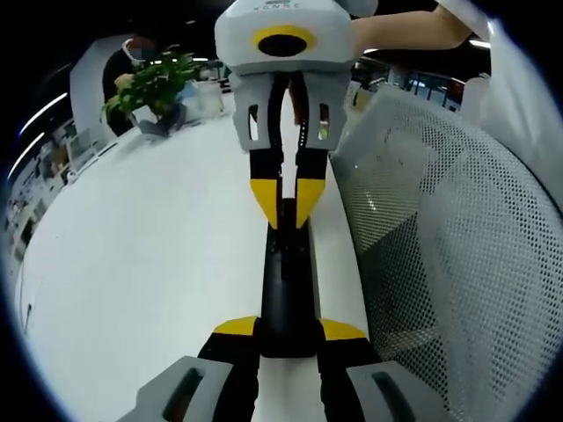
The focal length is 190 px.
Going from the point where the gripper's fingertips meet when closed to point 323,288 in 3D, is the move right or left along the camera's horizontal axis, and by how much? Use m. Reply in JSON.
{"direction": "right", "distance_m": 0.028}

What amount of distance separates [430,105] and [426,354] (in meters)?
0.268

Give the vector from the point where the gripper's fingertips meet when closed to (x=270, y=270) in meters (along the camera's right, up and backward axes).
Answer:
(-0.015, 0.015, -0.024)

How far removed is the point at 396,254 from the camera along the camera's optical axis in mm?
165

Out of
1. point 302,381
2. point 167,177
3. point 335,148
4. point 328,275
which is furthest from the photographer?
point 167,177

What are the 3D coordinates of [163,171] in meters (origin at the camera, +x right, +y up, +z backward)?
(-0.242, 0.103, -0.278)

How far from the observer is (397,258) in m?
0.163

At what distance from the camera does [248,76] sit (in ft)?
0.327

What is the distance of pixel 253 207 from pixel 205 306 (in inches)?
4.85

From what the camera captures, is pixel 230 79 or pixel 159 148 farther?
pixel 159 148

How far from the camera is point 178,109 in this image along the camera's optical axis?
43.5 centimetres

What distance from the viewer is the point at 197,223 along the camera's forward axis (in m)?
0.193

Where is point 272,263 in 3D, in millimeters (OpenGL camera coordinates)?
(-16, -30, -152)

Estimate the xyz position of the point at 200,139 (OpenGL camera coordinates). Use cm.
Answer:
(-22.3, 21.2, -37.8)

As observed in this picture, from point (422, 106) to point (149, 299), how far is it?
14.41 inches

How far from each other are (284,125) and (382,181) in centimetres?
33.6

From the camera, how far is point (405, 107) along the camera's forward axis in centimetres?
17.2

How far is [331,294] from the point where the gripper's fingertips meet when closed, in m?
0.040

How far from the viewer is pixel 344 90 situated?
102mm

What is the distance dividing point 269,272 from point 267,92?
13.9 cm

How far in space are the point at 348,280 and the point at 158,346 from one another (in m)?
0.176

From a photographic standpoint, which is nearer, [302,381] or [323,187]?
[302,381]

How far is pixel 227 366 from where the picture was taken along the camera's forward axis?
5.6cm

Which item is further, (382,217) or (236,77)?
(382,217)

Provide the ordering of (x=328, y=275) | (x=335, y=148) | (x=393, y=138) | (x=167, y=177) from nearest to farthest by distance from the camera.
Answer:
(x=335, y=148) < (x=328, y=275) < (x=393, y=138) < (x=167, y=177)

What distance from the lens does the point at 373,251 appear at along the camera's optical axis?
0.602ft

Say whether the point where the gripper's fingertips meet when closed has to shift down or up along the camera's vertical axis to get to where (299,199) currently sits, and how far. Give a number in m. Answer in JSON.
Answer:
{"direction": "up", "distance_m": 0.072}
